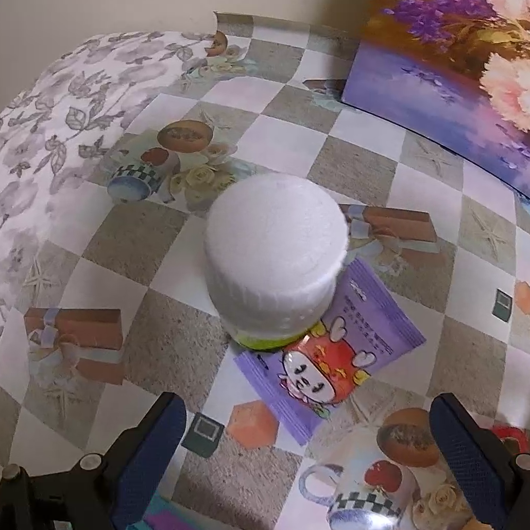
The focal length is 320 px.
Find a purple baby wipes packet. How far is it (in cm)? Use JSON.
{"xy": [362, 332], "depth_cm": 16.1}
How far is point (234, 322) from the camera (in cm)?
13.1
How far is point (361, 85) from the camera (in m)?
0.24
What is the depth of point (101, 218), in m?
0.20
